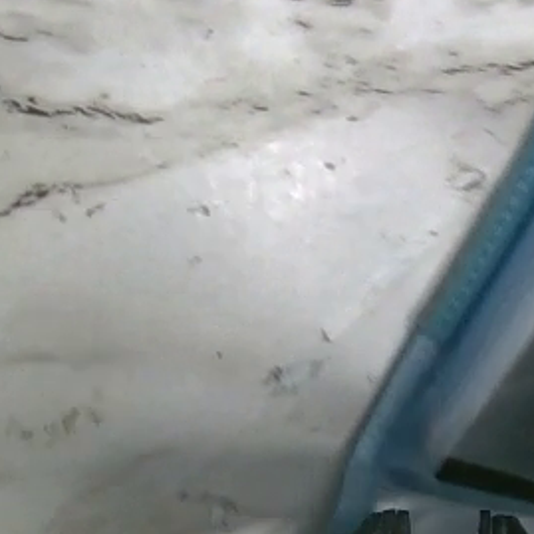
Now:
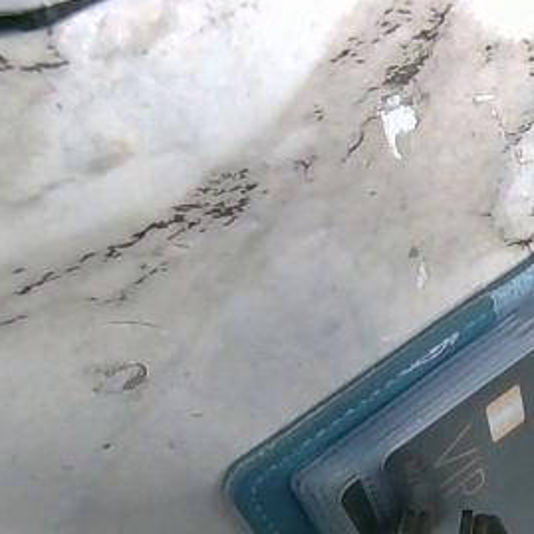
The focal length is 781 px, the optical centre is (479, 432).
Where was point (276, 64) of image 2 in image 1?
out of view
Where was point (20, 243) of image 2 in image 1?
[464, 32]
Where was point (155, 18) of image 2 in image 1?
out of view
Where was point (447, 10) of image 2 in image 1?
out of view
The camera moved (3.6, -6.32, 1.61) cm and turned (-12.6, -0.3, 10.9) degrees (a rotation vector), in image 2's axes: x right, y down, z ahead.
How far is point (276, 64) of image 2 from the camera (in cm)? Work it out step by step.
Same point in image 1: out of view, so can't triangulate
Estimated depth ≈ 9.5 cm
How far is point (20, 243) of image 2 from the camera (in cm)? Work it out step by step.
Same point in image 1: (464, 32)
Lens distortion: too large to triangulate
Estimated depth ≈ 8.7 cm
